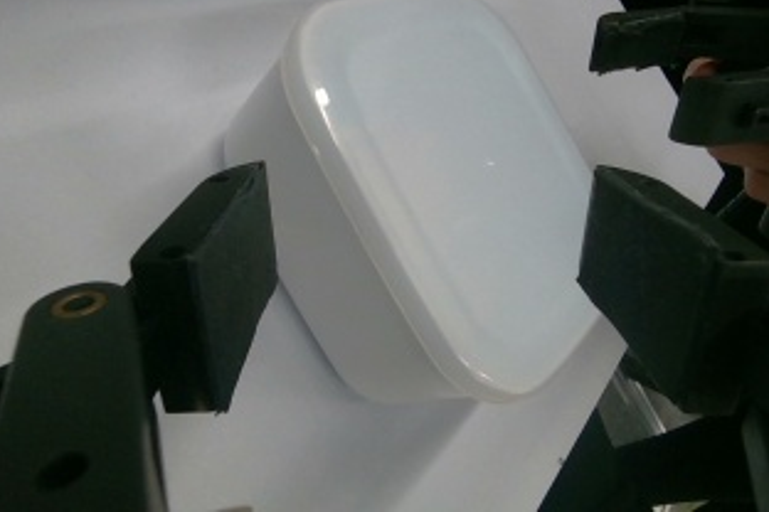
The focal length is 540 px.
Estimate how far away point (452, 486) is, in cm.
19.5
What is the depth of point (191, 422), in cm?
14.6
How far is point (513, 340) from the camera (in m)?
0.144
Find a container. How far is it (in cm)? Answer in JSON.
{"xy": [427, 190], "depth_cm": 14.5}
